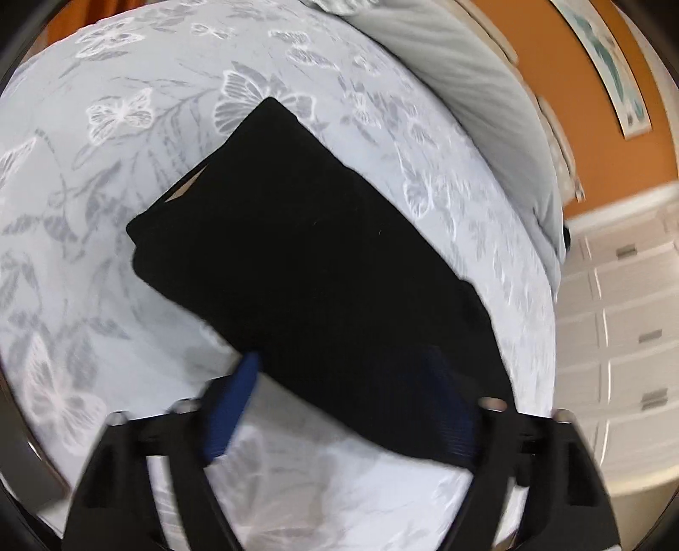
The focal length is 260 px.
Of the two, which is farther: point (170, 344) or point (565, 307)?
point (565, 307)

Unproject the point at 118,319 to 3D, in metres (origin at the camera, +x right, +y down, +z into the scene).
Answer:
(-0.134, 0.021, 0.116)

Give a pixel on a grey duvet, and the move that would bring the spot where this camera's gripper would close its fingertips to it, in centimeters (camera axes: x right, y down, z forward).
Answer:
(467, 85), offset (35.4, -59.6, 38.3)

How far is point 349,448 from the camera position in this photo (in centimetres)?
19.3

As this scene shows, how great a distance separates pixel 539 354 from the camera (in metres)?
0.662

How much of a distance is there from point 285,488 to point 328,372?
0.330 ft

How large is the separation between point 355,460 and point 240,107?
344 mm

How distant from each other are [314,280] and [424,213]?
0.746ft

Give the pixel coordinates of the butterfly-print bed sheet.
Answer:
[119,127]

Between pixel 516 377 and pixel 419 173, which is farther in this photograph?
pixel 516 377

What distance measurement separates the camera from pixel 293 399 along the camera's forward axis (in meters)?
0.177

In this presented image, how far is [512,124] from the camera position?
21.90 inches

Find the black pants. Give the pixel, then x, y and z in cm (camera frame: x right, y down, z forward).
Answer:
[305,254], at (-2.6, -2.3, 19.2)

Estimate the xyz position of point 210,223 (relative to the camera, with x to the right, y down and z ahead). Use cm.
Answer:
(-8.5, -4.0, 15.4)

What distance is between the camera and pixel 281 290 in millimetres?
177

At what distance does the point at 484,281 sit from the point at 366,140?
12.52 inches

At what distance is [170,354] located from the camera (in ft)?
0.438

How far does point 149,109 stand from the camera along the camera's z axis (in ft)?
0.457

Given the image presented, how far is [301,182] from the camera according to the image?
0.205 m
